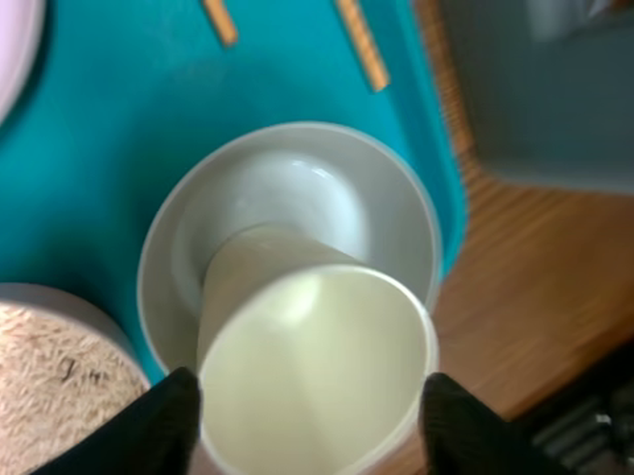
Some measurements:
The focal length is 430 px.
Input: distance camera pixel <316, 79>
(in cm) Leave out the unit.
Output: 19.3
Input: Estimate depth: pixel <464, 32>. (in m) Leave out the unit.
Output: 0.198
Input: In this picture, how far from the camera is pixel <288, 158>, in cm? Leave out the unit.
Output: 18.6
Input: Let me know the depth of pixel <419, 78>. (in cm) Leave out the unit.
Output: 19.4
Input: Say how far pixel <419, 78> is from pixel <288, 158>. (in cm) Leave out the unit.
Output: 7.0
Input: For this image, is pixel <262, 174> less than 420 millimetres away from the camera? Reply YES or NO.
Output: YES
